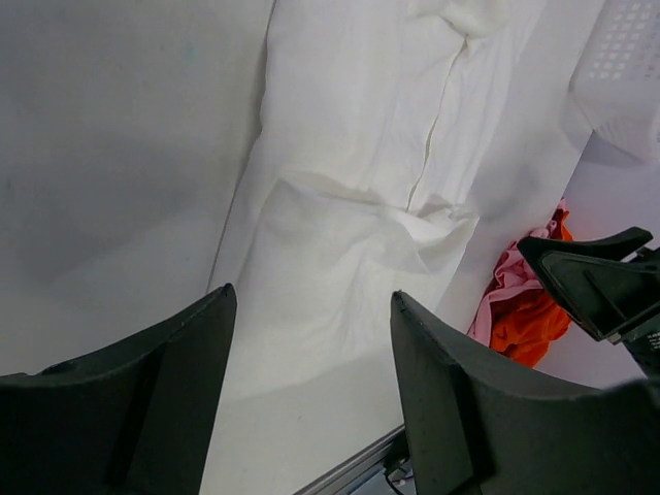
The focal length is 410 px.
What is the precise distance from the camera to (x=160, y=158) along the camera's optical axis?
0.17m

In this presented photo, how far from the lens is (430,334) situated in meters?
0.10

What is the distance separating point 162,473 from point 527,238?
13.97 inches

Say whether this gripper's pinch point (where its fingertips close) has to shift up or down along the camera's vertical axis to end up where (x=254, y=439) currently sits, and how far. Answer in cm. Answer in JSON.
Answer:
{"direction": "down", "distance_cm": 12.8}

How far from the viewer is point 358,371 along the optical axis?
0.39 meters

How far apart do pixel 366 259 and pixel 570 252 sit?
202 millimetres

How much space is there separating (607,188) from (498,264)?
327mm

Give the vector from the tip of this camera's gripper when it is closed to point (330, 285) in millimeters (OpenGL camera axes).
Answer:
(7, -6, -121)

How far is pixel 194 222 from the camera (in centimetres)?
19.1

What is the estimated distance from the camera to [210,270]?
0.690ft

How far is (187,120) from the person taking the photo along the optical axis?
0.17 meters

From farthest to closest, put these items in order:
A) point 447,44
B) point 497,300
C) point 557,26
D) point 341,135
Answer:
point 497,300 → point 557,26 → point 447,44 → point 341,135

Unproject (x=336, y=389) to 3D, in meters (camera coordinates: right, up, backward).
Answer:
(0.008, -0.129, -0.373)

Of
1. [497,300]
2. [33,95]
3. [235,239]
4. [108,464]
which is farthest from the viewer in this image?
[497,300]

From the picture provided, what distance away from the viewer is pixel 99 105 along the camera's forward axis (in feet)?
0.47

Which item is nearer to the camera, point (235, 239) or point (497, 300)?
point (235, 239)

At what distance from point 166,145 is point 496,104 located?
0.976 feet

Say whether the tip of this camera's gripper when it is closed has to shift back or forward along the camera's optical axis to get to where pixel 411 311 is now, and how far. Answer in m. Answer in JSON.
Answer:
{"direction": "back", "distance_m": 0.029}

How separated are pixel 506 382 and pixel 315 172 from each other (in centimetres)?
18.1

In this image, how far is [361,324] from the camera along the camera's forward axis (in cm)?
33.3

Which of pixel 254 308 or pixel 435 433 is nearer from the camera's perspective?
pixel 435 433

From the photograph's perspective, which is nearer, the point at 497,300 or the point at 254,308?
the point at 254,308

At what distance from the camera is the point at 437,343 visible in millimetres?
93

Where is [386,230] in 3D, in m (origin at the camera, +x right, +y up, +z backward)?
(0.045, 0.015, -0.312)

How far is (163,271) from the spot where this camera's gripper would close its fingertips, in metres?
0.08

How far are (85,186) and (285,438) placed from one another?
0.27m

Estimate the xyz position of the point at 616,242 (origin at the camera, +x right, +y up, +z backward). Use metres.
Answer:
(0.263, 0.007, -0.365)
